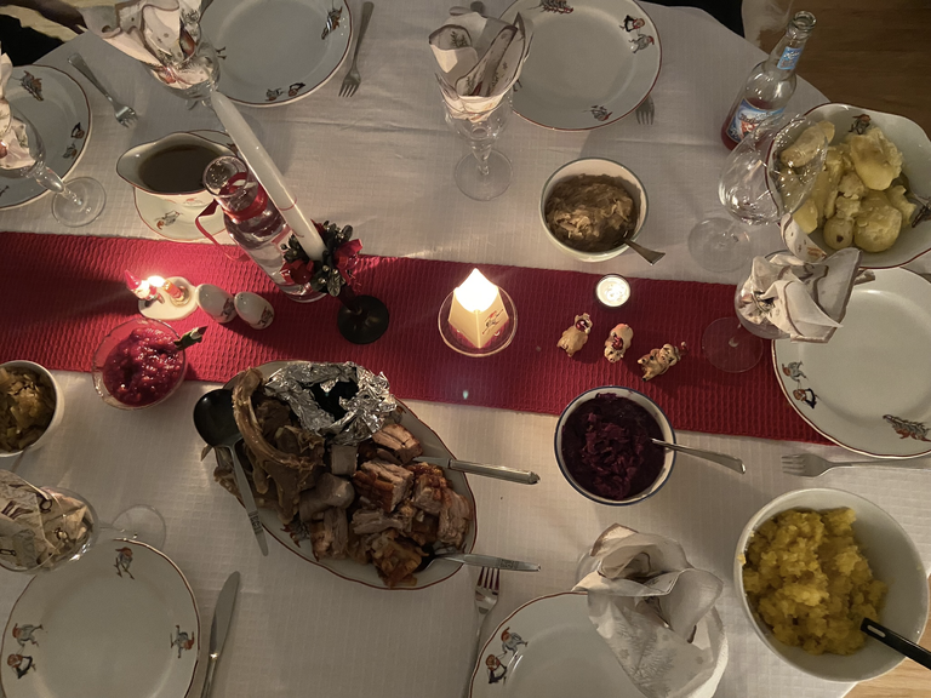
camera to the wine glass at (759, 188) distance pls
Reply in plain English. 929 millimeters.
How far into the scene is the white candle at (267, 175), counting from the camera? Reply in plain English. It's roughly 743 millimeters from the lens.
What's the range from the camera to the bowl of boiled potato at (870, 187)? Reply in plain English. That's 883 millimeters.
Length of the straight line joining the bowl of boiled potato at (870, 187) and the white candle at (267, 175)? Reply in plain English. That's roughly 715 millimeters.
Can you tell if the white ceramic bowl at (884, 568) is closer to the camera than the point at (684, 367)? yes
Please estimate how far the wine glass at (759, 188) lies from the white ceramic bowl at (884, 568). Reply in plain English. Roughly 485 millimeters in a straight line.
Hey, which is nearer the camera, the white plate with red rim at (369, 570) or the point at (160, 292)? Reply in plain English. That's the white plate with red rim at (369, 570).
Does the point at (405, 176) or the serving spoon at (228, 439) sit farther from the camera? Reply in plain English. The farther one is the point at (405, 176).
